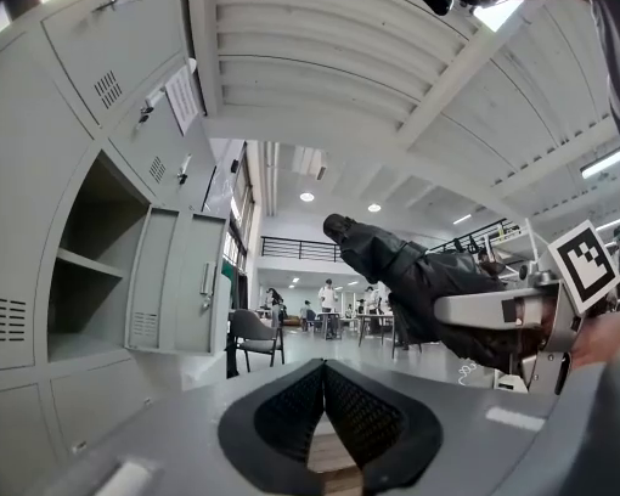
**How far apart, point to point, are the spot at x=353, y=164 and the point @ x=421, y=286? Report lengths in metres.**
4.91

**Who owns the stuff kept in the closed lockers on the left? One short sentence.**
I can't tell from the photo who owns anything in the lockers.

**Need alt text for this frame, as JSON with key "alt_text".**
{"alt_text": "Wide-angle view over black gripper jaws in a large white room, with grey metal lockers on the left and tables and people in the background."}

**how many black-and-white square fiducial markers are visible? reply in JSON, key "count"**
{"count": 1}

